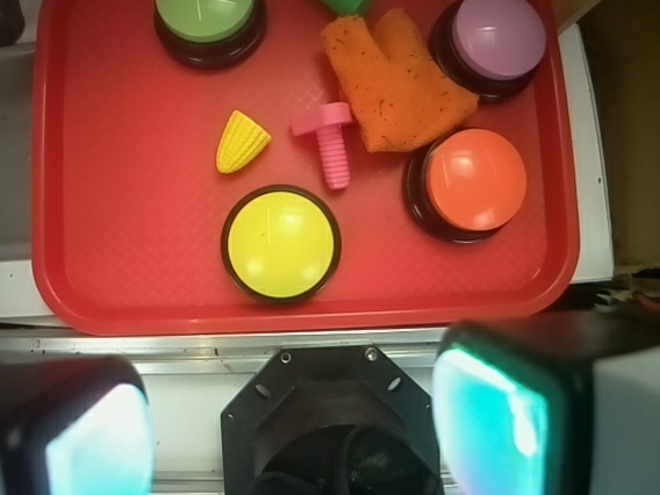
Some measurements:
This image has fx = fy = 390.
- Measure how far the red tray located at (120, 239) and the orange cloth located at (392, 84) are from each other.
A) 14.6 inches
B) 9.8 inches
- B) 9.8 inches
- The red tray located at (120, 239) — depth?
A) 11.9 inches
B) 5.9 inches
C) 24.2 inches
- A) 11.9 inches
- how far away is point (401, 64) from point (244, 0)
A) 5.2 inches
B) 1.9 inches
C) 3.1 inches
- A) 5.2 inches
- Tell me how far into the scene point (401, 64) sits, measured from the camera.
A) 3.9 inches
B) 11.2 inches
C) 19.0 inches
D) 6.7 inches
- B) 11.2 inches
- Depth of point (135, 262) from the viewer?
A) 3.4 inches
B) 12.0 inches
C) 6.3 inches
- B) 12.0 inches
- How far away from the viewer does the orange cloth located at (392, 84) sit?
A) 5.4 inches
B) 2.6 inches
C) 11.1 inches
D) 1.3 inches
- C) 11.1 inches
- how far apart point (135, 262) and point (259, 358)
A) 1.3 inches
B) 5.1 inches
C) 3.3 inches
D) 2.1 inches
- B) 5.1 inches
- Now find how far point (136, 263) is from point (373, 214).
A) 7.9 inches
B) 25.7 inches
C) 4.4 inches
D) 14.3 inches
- A) 7.9 inches
